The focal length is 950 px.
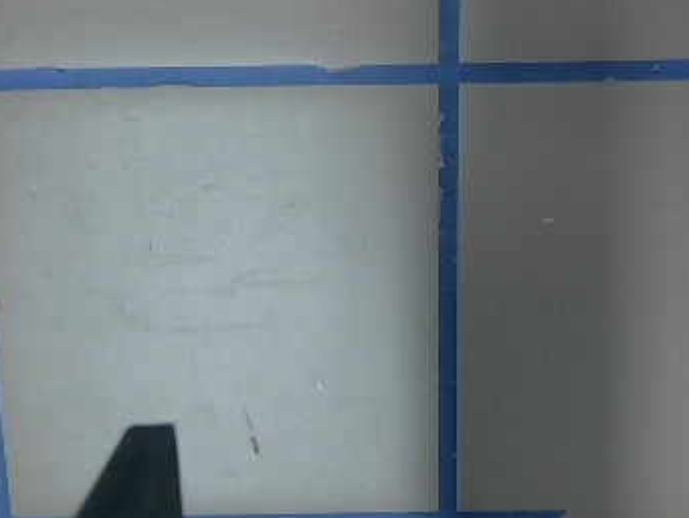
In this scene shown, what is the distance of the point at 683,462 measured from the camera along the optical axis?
0.496 m

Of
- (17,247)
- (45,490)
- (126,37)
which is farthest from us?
(45,490)

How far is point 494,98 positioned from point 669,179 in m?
0.096

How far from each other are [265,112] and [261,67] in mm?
21

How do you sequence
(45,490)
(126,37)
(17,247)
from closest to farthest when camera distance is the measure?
1. (126,37)
2. (17,247)
3. (45,490)

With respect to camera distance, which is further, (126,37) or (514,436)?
(514,436)

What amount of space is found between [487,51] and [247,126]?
122mm

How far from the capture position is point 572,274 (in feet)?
1.549

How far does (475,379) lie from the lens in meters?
0.489

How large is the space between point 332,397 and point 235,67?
175 mm

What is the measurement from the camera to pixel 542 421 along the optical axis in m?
0.493

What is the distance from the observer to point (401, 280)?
0.477 metres

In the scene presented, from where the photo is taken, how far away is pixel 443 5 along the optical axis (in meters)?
0.441

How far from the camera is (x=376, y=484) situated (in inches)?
19.94

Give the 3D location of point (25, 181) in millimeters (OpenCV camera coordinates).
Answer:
(-157, -39, 472)

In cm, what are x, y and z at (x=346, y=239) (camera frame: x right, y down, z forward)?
(0.1, -1.0, 47.3)

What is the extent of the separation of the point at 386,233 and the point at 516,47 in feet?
0.362

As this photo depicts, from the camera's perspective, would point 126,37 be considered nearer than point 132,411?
Yes

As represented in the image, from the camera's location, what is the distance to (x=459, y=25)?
44.3 cm

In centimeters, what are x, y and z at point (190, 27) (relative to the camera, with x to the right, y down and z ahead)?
(-7.3, -11.0, 45.0)

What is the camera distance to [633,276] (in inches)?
18.55

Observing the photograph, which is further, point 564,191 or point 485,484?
point 485,484
